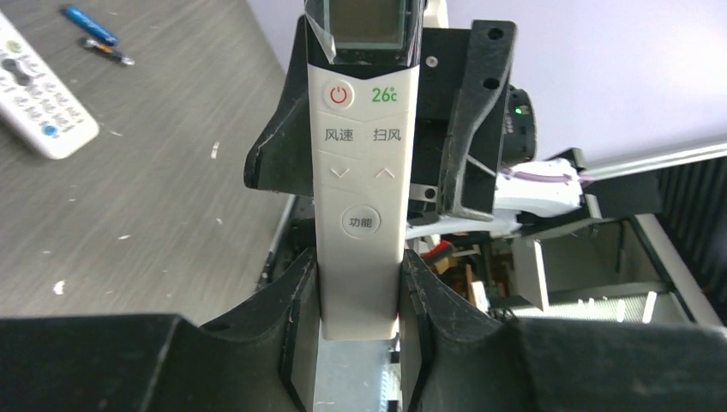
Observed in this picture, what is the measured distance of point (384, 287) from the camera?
12.7 centimetres

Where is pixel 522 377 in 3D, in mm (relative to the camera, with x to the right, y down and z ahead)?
(18, 19, 41)

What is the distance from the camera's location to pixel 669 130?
2.413ft

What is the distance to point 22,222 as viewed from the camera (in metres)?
0.258

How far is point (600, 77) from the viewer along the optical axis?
674 millimetres

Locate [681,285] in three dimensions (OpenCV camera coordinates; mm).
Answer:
(3048, 752, 3516)

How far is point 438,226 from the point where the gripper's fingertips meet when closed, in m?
0.375

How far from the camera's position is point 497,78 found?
0.175 m

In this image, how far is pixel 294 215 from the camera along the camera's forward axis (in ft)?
1.966

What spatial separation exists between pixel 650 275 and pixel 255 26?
4964mm

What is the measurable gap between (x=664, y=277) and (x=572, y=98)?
4144 millimetres

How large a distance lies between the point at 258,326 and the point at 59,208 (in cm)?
30.0

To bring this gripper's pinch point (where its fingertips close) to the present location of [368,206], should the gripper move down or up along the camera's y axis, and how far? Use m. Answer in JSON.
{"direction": "up", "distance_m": 0.019}

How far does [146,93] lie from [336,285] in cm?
36.0

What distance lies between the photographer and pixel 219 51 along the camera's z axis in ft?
1.671

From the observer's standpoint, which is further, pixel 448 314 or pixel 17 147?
pixel 17 147

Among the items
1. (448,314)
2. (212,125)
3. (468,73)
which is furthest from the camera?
(212,125)

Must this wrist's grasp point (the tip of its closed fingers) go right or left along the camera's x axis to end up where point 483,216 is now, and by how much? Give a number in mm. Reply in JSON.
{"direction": "right", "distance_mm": 61}

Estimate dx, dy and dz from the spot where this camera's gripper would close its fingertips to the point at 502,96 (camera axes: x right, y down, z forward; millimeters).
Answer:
(75, -75, 41)

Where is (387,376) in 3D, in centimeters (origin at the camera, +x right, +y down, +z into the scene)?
(5.5, 39.3, 85.8)

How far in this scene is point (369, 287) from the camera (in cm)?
12.7

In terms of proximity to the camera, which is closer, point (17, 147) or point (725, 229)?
point (17, 147)

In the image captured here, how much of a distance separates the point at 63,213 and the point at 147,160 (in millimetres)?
98

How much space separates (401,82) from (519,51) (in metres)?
0.665

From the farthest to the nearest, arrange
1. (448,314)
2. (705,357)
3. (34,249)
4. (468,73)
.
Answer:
1. (34,249)
2. (468,73)
3. (448,314)
4. (705,357)

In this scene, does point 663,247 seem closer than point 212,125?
No

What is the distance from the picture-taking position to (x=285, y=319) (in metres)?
0.083
